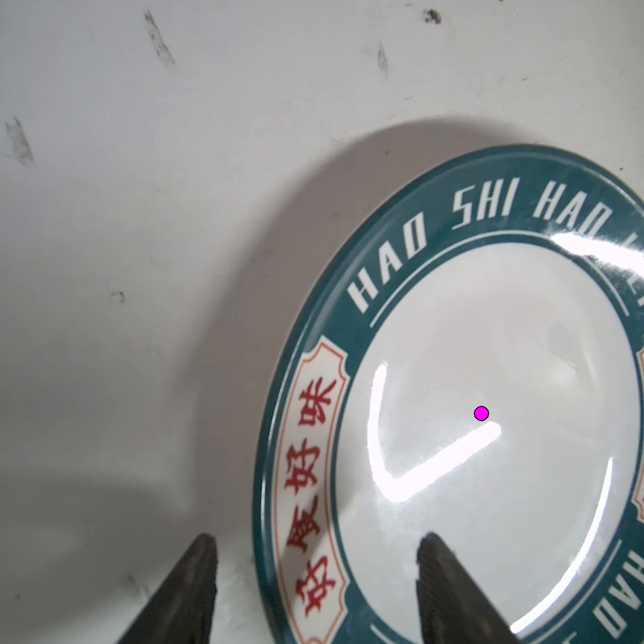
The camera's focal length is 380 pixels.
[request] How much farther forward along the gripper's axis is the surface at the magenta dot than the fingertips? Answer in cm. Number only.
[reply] 4.6
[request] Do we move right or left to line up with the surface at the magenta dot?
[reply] right
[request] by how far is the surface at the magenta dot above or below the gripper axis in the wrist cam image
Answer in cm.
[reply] up: 0.4
